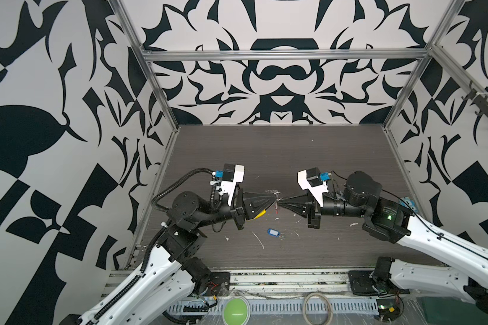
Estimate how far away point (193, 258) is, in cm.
68.3
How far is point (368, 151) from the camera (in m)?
1.12
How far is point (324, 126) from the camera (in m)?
1.26
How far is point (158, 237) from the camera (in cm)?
50.3
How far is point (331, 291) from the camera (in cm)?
74.7
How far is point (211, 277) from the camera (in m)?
0.76
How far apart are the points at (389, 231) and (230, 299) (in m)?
0.54
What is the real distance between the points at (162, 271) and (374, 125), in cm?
119.3
